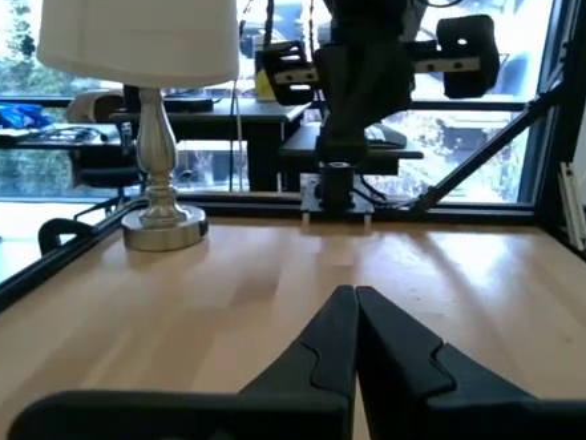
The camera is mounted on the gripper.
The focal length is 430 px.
From the lens, the spot at pixel 557,274 is about fifty-six centimetres away.
The 3D distance between the spot at pixel 174,146 and the spot at pixel 56,141 comes to one hundred seventy-one centimetres.
Depth comparison of the spot at pixel 448,55 and the spot at pixel 328,382: the farther is the spot at pixel 448,55.
Between the spot at pixel 174,146 and the spot at pixel 202,352, the lens is nearest to the spot at pixel 202,352.
The spot at pixel 56,141 is at a depth of two hundred six centimetres.
